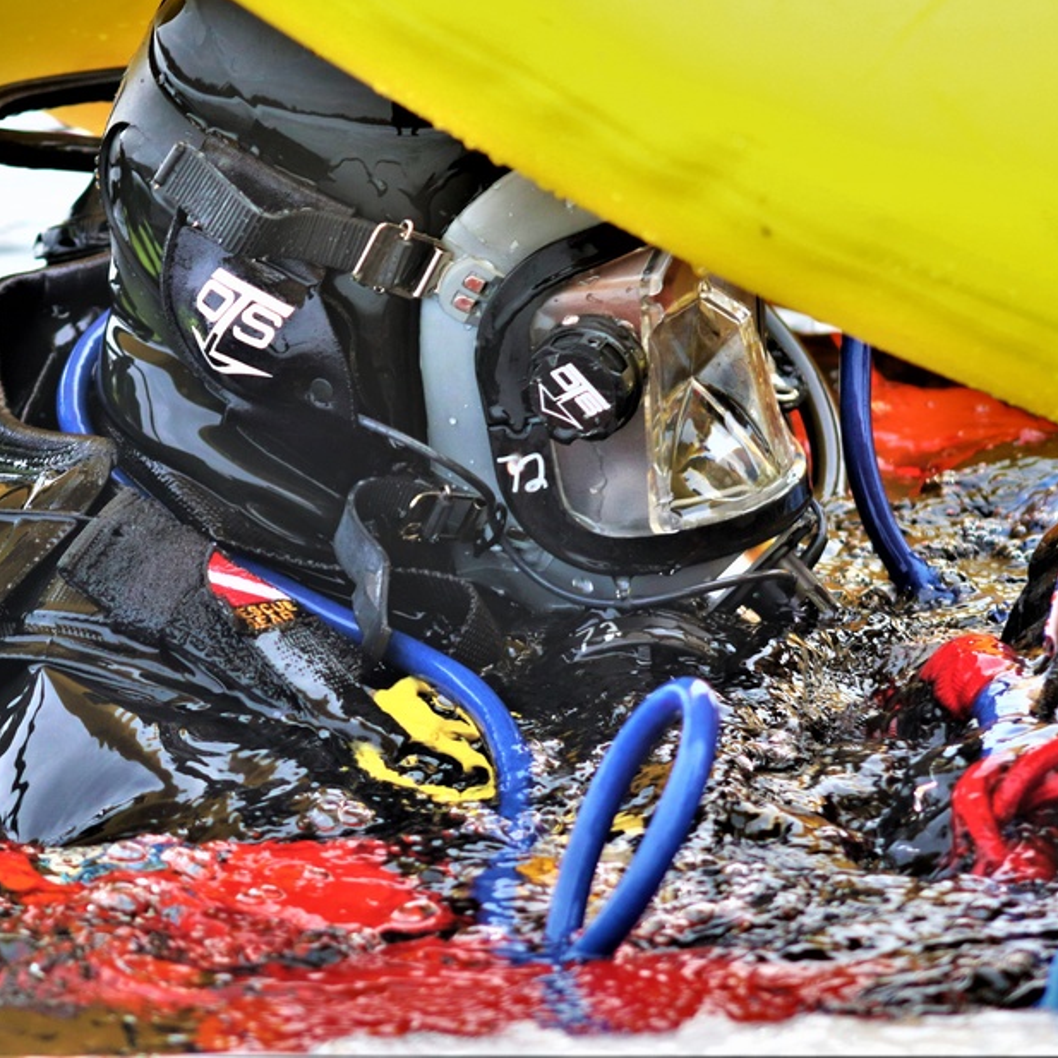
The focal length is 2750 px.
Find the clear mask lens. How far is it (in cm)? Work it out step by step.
Pixel: (683, 403)
Edges: (649, 249), (697, 523)
Size in pixels = sqrt((697 - 649)^2 + (523 - 249)^2) = 278 px
True size: about 10.9 cm
Depth = focal length * true size / size in pixels = 2750 * 10.9 / 278 = 107.8 cm
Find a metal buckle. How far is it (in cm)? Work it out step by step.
Pixel: (388, 261)
Edges: (355, 263), (450, 258)
Size in pixels = sqrt((450 - 355)^2 + (263 - 258)^2) = 95 px
True size: about 3.6 cm
Depth = focal length * true size / size in pixels = 2750 * 3.6 / 95 = 104.2 cm
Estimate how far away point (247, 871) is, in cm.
98.0
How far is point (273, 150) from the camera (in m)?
1.051
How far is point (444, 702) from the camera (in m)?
1.054
